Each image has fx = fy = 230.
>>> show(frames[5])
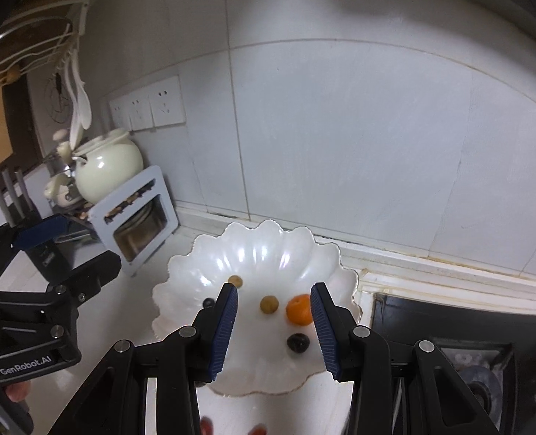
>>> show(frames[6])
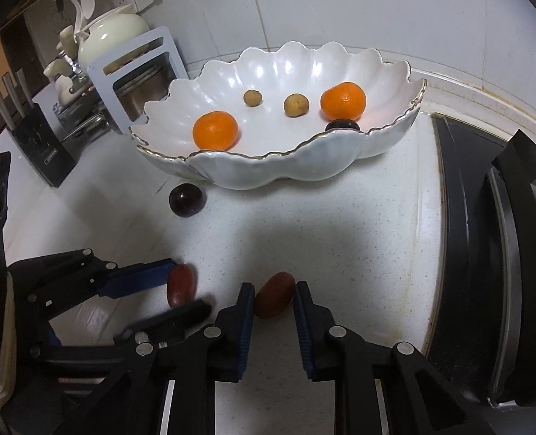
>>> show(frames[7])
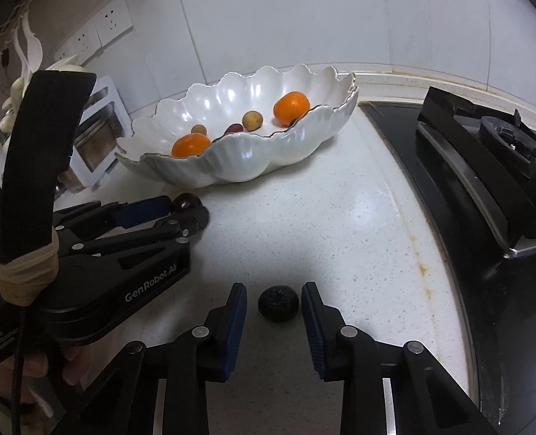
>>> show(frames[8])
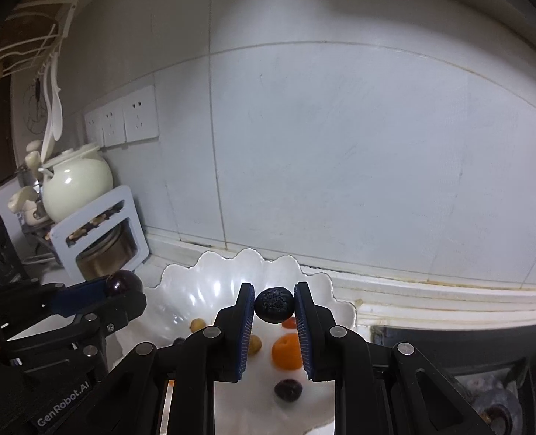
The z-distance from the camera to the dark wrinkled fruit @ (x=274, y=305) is 11.4 centimetres.
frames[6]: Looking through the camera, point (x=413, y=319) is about 10.0 centimetres away.
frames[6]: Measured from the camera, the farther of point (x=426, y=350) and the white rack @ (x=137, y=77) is the white rack @ (x=137, y=77).
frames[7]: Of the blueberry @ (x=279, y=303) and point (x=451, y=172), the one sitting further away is point (x=451, y=172).
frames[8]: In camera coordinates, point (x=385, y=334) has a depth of 25.8 centimetres.
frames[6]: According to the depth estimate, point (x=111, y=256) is 18.0 centimetres from the camera.
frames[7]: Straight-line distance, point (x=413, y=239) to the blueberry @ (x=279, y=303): 10.3 centimetres.
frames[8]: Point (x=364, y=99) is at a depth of 21.6 centimetres.
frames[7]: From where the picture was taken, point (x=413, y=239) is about 13.6 centimetres away.
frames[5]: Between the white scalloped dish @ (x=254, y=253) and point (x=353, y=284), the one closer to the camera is point (x=353, y=284).
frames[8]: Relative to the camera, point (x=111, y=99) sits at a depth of 32.1 centimetres.
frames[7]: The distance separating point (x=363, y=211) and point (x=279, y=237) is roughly 6.8 centimetres.
